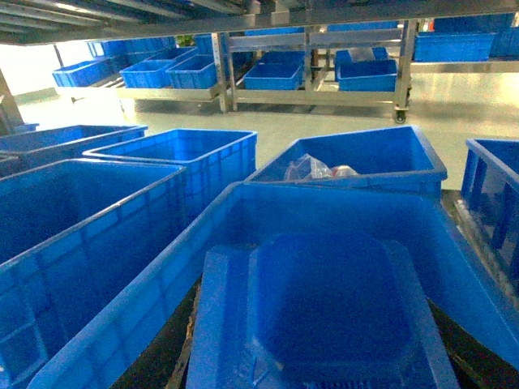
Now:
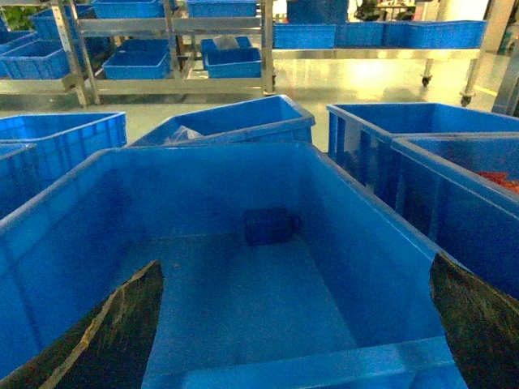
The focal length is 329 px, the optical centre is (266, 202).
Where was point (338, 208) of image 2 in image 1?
[459, 290]
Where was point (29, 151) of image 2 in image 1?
[181, 173]
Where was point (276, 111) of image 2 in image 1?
[406, 143]
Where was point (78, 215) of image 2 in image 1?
[210, 246]
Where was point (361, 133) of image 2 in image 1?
[505, 185]
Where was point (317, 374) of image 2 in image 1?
out of view
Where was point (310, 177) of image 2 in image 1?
[433, 238]
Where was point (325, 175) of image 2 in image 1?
[449, 247]
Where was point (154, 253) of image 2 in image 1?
hidden
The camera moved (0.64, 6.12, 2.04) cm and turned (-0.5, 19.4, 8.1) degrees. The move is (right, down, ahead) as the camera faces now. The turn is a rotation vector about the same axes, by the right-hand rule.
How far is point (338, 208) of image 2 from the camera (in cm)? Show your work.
Same point in image 1: (459, 290)
Lens distortion: small
Without the rotation = (459, 290) rotated by (0.5, -19.4, -8.1) degrees = (339, 259)
Disparity in y = 259 − 208 = 51 px
Pixels from centre = 259 − 202 = 57 px
Depth = (focal length × move down − pixels from centre × move ahead) ÷ disparity = (329 × 6.12 − 57 × 2.04) ÷ 51 = (2013.48 − 116.28) ÷ 51 = 1897.2 ÷ 51 = 37.2 cm
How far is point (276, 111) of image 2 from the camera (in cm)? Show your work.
Same point in image 1: (406, 143)
Lens distortion: small
Without the rotation = (406, 143) rotated by (0.5, -19.4, -8.1) degrees = (279, 134)
Disparity in y = 134 − 111 = 23 px
Pixels from centre = 134 − 202 = -68 px
Depth = (focal length × move down − pixels from centre × move ahead) ÷ disparity = (329 × 6.12 − (-68) × 2.04) ÷ 23 = (2013.48 − (-138.72)) ÷ 23 = 2152.2 ÷ 23 = 93.6 cm
